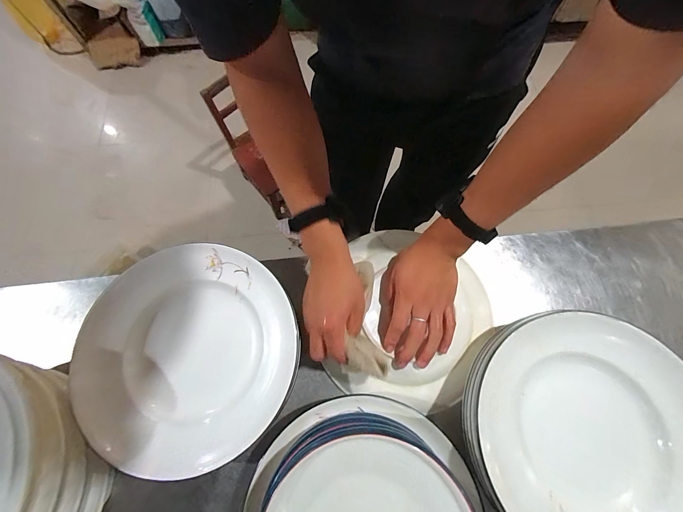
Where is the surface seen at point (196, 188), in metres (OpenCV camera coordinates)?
(-0.751, -0.352, 1.541)

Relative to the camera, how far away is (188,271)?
464mm

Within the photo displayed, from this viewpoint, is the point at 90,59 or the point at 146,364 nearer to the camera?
the point at 146,364

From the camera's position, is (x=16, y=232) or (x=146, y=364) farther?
(x=16, y=232)

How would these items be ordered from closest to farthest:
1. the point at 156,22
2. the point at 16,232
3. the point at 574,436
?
the point at 574,436, the point at 16,232, the point at 156,22

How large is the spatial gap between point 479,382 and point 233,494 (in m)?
0.37

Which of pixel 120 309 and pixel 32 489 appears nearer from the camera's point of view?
pixel 32 489

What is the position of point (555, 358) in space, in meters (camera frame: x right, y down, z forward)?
(0.294, 0.142, 0.410)

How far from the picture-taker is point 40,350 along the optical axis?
25.73 inches

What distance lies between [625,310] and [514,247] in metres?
0.19

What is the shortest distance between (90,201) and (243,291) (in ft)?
4.98

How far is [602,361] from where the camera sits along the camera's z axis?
0.41 metres

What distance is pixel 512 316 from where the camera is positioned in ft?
1.62

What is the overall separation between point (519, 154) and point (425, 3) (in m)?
0.27

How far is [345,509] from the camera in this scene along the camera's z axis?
1.110ft

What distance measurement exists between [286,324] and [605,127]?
40.6cm

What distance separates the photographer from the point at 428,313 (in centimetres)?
41.1

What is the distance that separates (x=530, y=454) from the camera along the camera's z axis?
38.2 cm

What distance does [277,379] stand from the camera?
0.40m

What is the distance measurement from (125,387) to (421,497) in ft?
1.36

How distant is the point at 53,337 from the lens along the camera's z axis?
669mm

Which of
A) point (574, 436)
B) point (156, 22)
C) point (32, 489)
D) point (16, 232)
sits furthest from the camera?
point (156, 22)

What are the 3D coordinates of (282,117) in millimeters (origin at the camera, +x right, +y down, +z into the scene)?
(-66, -156, 336)
